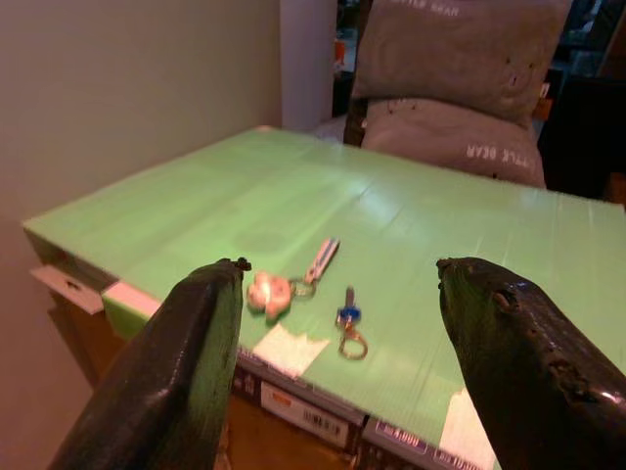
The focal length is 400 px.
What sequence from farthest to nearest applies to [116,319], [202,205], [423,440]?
[202,205]
[116,319]
[423,440]

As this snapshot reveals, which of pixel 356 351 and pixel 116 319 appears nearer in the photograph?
pixel 356 351

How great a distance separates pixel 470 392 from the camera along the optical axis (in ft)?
0.286

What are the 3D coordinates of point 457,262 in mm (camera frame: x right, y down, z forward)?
(36, 8, 96)

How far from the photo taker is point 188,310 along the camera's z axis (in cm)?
7.2

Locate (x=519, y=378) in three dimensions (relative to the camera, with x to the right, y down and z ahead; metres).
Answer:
(0.036, 0.025, 0.067)

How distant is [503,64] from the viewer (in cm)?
84.1

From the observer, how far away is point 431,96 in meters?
0.892

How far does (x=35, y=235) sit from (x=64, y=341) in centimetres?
18.3

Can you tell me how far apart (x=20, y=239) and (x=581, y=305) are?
2.002 ft

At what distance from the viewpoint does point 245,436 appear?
370 mm

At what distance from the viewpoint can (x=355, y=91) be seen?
95.1cm

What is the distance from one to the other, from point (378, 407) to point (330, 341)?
6.8 centimetres

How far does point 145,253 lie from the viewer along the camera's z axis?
421mm

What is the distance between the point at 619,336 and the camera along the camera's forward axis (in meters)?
0.339

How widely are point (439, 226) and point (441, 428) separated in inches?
10.63

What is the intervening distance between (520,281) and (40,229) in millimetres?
512

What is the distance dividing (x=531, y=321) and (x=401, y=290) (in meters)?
0.321

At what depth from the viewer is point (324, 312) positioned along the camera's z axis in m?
0.355

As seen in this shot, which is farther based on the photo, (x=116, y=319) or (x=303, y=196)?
(x=303, y=196)

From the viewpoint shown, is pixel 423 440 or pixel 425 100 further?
pixel 425 100

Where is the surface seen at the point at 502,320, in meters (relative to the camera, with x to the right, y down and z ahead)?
(0.035, 0.016, 0.072)

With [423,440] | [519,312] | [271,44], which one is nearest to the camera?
[519,312]
